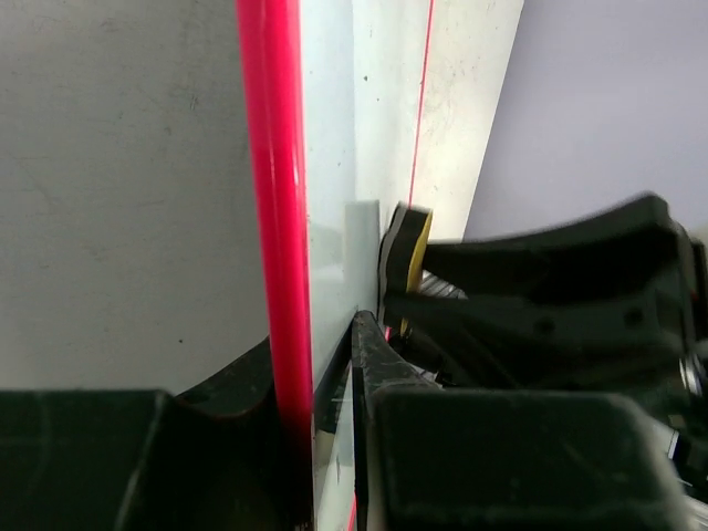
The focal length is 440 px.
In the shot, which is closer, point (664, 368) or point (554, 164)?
point (664, 368)

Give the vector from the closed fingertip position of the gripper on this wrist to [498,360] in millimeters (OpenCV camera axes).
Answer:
(81, 28, 65)

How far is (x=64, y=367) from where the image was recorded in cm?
19.2

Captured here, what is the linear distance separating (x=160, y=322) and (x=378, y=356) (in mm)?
173

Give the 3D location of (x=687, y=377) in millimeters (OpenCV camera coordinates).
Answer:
(127, 40, 159)

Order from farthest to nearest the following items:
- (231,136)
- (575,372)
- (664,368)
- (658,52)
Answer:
(658,52), (231,136), (575,372), (664,368)

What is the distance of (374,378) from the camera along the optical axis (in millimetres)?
85

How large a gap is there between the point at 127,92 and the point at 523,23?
2.488 feet

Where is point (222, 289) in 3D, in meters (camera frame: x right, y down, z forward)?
(-0.076, 0.012, 0.269)

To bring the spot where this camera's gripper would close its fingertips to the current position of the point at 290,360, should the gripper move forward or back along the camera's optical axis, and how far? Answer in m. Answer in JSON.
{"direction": "back", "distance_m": 0.073}

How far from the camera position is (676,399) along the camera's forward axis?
0.187m

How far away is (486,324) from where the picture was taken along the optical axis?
203mm

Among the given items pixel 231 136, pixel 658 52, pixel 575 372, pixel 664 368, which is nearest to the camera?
pixel 664 368

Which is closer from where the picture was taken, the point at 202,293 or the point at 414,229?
the point at 414,229

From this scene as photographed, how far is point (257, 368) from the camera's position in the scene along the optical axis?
0.092 metres

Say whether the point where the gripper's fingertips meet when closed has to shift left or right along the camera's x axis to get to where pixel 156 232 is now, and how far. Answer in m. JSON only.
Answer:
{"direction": "left", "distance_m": 0.088}

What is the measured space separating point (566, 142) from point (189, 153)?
719mm

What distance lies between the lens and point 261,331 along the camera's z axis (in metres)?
0.320

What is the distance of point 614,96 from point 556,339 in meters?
0.694

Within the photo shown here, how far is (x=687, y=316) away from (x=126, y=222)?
23.4 centimetres

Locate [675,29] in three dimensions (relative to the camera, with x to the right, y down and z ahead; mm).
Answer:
(491, -358, 642)

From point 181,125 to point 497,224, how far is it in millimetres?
727

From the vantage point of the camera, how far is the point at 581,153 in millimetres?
738

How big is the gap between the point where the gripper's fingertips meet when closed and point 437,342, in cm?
9.7

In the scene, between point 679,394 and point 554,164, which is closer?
point 679,394

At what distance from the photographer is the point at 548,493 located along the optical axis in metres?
0.029

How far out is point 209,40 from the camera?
0.205 m
